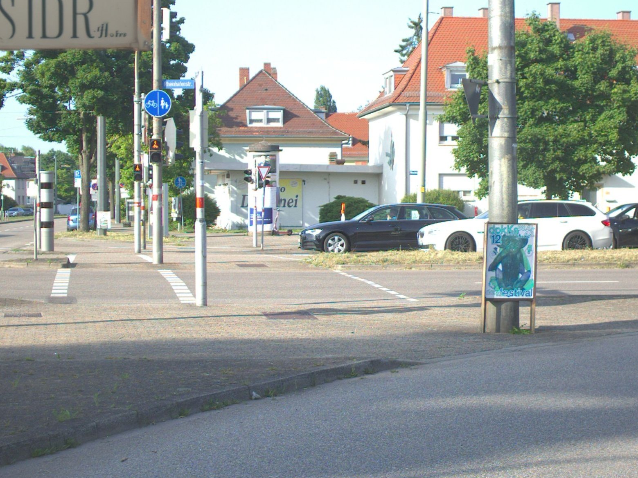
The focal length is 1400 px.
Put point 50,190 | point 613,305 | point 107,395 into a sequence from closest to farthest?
point 107,395 < point 613,305 < point 50,190

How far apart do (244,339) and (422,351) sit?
86.1 inches

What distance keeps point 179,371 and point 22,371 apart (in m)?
1.27

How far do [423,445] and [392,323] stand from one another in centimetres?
843

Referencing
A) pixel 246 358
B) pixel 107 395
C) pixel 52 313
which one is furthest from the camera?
pixel 52 313

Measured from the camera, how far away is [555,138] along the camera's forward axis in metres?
56.2

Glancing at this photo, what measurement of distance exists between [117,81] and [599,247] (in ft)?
110

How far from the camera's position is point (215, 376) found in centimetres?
1120

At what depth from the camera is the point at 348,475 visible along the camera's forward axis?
25.9ft

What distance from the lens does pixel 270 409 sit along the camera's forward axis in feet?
33.5

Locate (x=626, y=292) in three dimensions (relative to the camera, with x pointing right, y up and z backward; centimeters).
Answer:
(520, -89, -2366)

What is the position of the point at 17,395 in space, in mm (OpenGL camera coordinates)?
(-2145, -1110, -10010)

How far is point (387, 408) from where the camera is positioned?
34.0ft

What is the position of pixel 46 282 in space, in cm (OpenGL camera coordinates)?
(-482, -76, -2480)

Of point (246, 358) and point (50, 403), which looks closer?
point (50, 403)

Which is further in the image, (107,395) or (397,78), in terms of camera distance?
(397,78)

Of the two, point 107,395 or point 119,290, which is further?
point 119,290

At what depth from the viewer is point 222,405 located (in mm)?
10074

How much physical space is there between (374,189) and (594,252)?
4544 centimetres

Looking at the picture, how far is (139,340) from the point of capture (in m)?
15.1

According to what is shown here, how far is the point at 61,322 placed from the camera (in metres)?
16.9

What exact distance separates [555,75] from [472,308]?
124 ft

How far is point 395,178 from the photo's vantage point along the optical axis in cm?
7536
